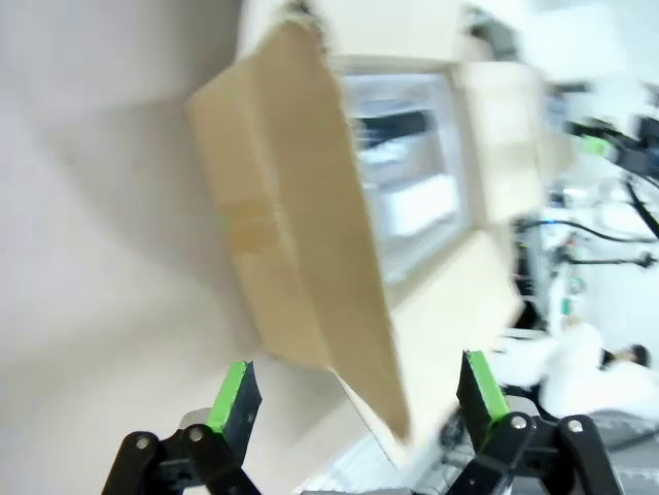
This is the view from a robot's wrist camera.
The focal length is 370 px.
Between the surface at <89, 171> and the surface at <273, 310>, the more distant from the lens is the surface at <273, 310>.
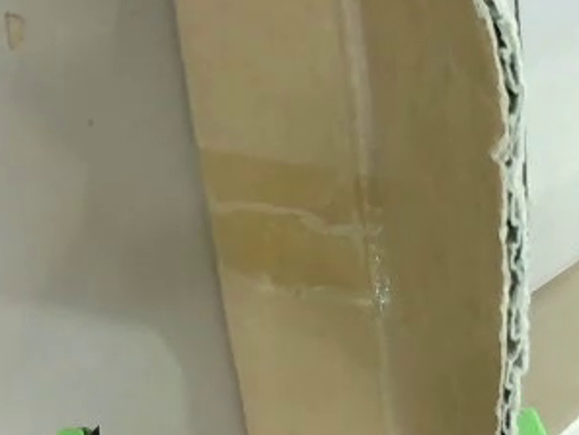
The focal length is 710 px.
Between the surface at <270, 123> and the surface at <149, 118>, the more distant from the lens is the surface at <149, 118>.
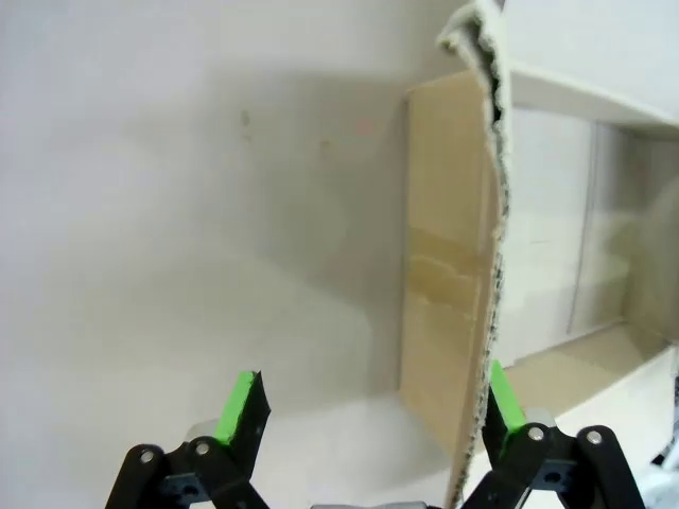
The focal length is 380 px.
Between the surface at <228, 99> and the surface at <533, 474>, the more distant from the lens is the surface at <228, 99>.
